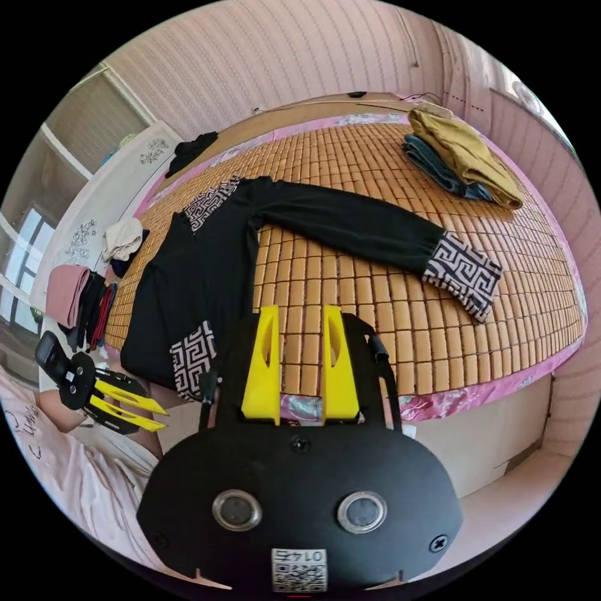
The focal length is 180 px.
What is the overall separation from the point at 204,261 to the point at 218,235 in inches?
2.87

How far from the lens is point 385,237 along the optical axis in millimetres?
248

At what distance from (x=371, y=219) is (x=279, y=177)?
0.296 metres

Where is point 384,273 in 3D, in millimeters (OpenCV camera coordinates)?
(126, -47, 238)

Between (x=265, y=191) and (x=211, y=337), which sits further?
(x=265, y=191)

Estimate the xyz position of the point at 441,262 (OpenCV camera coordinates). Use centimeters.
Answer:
(21.1, -6.4, 20.4)

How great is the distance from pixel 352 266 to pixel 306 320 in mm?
108

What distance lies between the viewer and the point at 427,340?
0.632ft

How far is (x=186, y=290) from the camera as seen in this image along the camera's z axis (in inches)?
13.30

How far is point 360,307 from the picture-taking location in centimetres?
23.2

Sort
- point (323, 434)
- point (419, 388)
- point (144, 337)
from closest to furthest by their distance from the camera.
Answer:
1. point (323, 434)
2. point (419, 388)
3. point (144, 337)

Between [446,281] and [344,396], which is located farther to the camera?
[446,281]

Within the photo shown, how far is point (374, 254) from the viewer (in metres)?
0.242

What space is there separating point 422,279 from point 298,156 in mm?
496

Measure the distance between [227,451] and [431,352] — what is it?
24.6 centimetres

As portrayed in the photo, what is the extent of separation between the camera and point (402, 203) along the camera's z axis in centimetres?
26.8

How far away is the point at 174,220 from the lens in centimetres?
47.1

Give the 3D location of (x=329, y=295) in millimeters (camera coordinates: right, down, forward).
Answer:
(44, -16, 249)

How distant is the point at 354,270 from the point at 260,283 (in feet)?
0.503

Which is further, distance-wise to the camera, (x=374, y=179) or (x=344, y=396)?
(x=374, y=179)

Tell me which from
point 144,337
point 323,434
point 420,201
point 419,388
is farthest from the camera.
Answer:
point 144,337

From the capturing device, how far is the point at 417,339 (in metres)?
0.197

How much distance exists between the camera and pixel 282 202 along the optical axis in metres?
0.336
